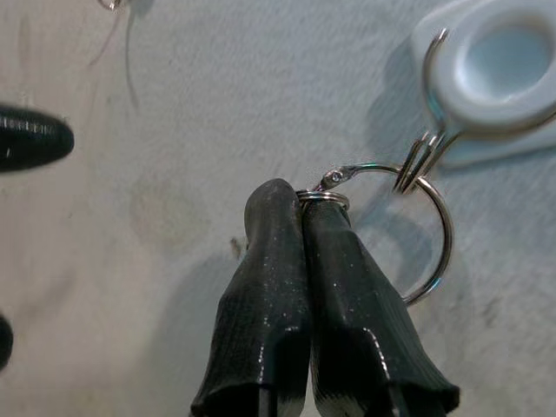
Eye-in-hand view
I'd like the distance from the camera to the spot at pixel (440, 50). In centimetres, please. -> 8.6 cm
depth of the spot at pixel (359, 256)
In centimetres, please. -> 7.7 cm
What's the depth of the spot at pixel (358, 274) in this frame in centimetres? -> 6.8 cm
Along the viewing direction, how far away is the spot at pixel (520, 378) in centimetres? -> 8.5 cm
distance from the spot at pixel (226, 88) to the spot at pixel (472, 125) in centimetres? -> 10.2 cm
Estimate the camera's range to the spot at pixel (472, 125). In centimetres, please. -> 8.4 cm
